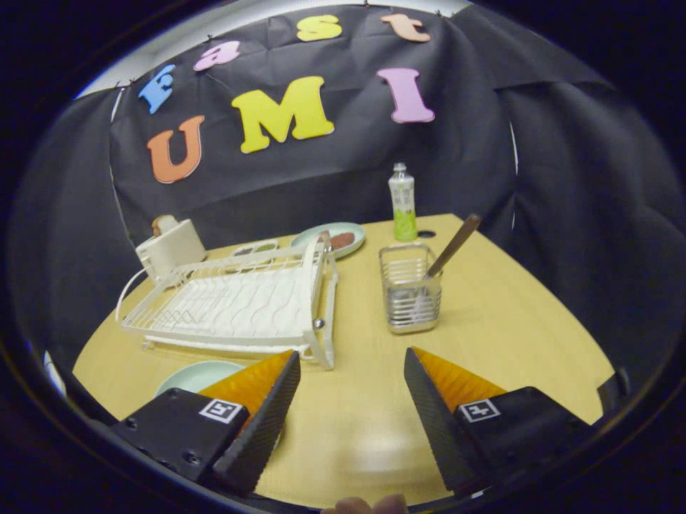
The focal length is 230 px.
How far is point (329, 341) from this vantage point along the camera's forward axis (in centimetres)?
28.6

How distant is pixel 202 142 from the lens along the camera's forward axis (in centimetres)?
67.4

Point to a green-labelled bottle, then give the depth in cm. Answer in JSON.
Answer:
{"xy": [402, 201], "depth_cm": 51.3}

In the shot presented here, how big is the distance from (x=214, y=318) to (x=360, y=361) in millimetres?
279

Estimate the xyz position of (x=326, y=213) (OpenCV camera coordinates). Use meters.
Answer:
(-0.062, -0.181, 0.829)

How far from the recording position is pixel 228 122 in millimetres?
650

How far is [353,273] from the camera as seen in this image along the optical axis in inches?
18.43

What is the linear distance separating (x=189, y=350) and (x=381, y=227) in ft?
2.076

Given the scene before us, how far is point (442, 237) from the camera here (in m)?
0.555

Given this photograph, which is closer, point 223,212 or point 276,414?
point 276,414

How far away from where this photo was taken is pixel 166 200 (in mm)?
763

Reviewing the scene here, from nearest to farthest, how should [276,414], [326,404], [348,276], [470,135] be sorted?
[276,414] < [326,404] < [348,276] < [470,135]

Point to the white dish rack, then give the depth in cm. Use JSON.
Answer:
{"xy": [241, 303], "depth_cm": 40.3}

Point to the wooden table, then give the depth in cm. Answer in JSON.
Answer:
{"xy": [519, 329], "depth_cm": 23.8}

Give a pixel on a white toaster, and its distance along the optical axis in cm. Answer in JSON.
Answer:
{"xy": [170, 248], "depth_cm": 52.6}

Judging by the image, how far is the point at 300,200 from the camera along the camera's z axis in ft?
2.647

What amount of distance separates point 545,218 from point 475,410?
2.916 ft

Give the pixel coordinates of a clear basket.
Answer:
(409, 296)

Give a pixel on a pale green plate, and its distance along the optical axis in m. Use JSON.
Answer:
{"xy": [199, 375], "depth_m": 0.236}

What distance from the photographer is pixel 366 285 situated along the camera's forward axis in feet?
1.390

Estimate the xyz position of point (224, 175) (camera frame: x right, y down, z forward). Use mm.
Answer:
(-462, -360, 751)

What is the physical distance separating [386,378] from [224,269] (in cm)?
52.7

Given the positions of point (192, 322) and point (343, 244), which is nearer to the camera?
point (192, 322)
